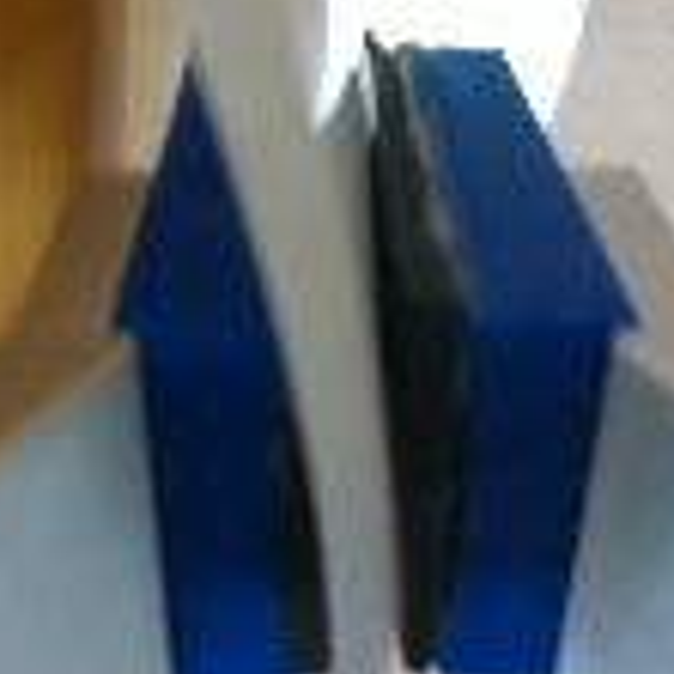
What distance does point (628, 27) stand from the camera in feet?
0.999

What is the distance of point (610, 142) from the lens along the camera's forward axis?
31.5 cm

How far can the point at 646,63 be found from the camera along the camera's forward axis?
0.307 m

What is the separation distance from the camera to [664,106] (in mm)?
310

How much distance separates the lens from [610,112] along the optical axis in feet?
1.025

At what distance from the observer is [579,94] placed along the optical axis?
314 mm
